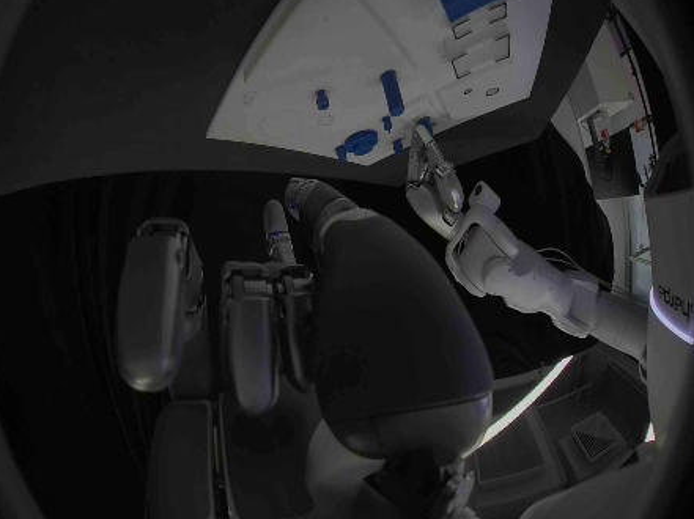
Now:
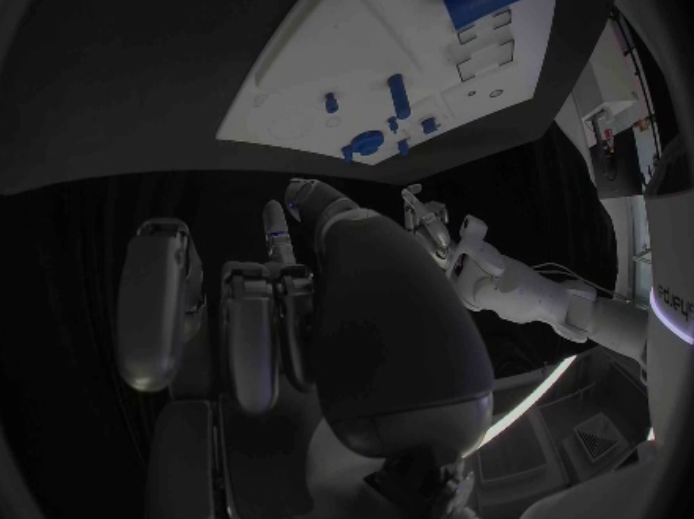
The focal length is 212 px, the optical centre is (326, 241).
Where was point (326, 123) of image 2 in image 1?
[318, 121]
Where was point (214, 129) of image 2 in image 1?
[205, 128]
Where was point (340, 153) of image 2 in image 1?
[334, 153]
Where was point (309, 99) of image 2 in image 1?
[299, 96]
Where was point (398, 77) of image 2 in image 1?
[392, 74]
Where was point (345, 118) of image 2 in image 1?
[337, 116]
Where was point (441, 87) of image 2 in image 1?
[436, 84]
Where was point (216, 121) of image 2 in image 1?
[206, 120]
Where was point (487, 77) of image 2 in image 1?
[483, 74]
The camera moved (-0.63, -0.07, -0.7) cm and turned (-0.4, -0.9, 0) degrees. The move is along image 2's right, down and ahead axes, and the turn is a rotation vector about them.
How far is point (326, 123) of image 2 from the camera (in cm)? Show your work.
In image 1: (318, 121)
Lens distortion: too large to triangulate
Depth ≈ 29.2 cm
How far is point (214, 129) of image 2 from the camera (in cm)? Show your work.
In image 1: (205, 128)
Lens distortion: too large to triangulate
Depth ≈ 23.9 cm
